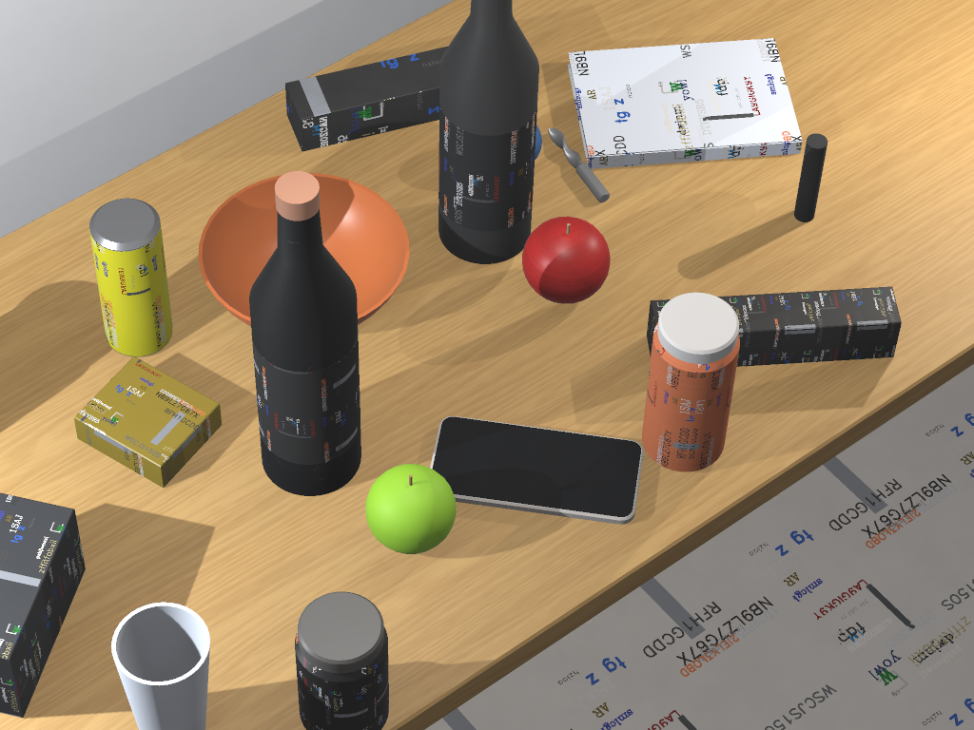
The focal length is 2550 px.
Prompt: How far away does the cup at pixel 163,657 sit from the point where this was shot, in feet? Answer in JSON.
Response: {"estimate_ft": 5.8}

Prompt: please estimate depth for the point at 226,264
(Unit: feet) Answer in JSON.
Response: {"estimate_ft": 6.7}

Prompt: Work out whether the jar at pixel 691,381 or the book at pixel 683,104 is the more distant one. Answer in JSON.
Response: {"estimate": "book"}

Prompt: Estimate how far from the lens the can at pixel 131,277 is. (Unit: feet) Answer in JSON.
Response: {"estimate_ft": 6.3}

